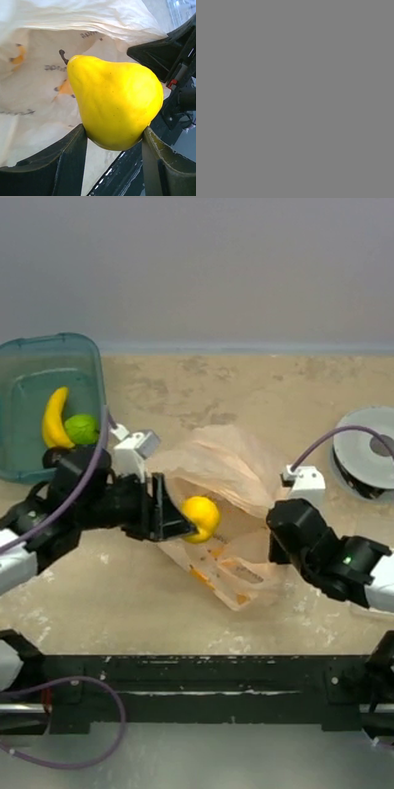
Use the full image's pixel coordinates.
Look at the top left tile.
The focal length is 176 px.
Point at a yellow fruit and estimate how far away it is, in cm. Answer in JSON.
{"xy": [116, 102], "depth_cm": 11.4}
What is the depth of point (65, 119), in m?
0.305
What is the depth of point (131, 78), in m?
0.117
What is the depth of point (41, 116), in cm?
27.9
